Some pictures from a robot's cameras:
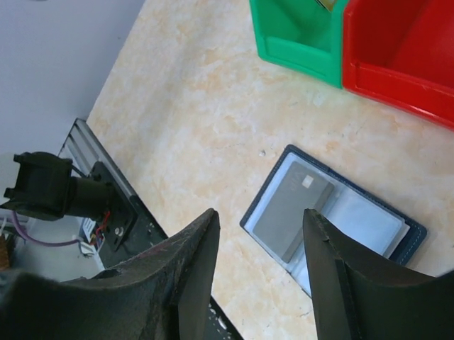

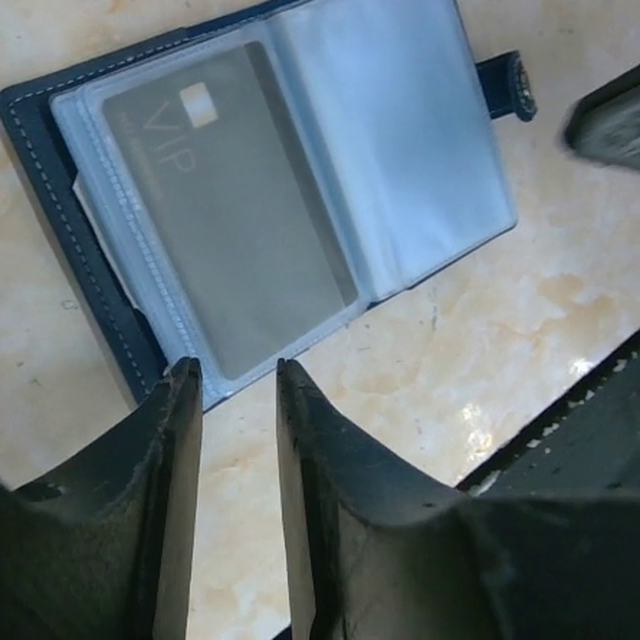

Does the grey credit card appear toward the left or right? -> left
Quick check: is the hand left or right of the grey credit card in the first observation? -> left
